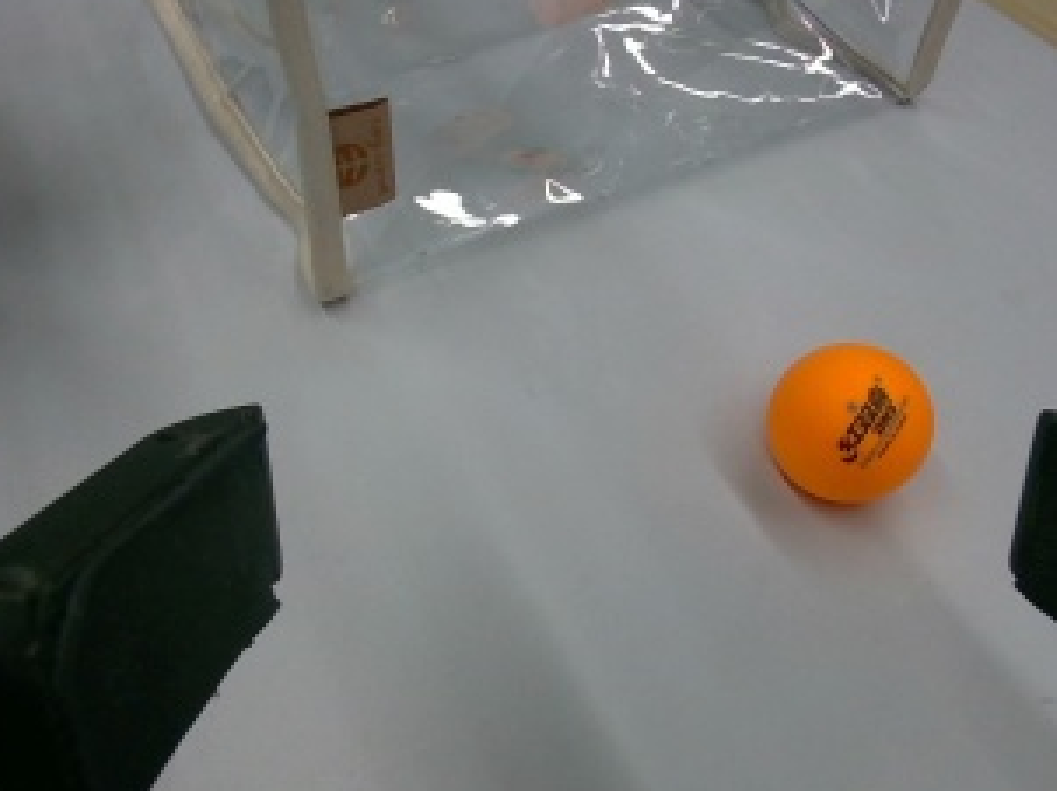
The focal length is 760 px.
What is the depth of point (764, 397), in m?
0.218
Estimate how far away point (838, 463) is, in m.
0.176
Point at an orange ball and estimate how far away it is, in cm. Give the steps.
Location: (852, 414)
Endpoints: (768, 423), (932, 423)
Size in the image = 932 - 768 = 164 px
True size ≈ 3.8 cm
Distance = focal length · true size / size in the image = 760 · 3.8 / 164 = 17.6 cm
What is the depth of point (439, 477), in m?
0.197
